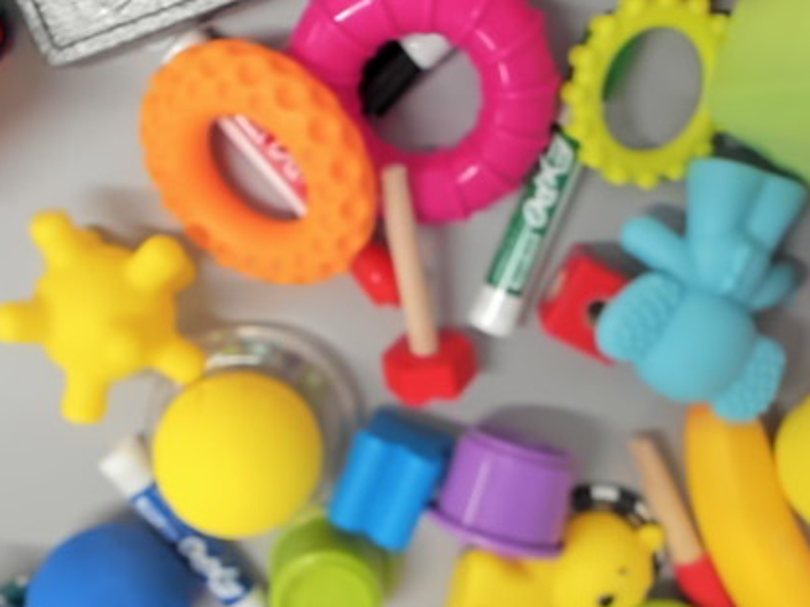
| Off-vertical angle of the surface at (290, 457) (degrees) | 43 |
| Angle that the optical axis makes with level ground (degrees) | 76 |
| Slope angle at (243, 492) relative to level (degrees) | 14 |
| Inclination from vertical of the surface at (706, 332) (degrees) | 76 |
